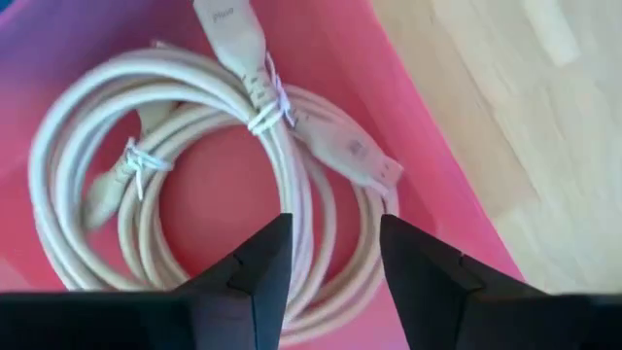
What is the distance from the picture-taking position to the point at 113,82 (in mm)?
136

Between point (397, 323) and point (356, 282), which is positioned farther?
point (397, 323)

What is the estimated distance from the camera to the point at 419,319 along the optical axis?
78 mm

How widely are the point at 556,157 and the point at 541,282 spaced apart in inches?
2.89

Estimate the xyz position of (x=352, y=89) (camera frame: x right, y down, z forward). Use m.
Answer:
(0.021, -0.042, 0.158)

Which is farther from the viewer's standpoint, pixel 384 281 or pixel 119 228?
pixel 384 281

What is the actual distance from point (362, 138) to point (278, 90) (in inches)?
1.70

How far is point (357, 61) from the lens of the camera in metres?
0.155

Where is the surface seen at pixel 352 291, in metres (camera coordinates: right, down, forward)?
(0.022, 0.061, 0.164)

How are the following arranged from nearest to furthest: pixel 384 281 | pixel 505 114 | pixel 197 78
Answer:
pixel 197 78 → pixel 505 114 → pixel 384 281

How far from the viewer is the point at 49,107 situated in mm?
161

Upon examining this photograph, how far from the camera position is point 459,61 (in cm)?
15.2

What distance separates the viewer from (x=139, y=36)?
14.7 centimetres

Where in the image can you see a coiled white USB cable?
(185,185)

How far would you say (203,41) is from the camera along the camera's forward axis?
0.145 meters

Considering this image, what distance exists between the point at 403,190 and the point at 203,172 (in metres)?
0.107

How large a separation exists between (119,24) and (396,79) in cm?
13.4

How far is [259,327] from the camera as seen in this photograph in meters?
0.063

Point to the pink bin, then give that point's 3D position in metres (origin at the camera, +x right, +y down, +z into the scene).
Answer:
(427,185), at (0.062, 0.006, 0.166)
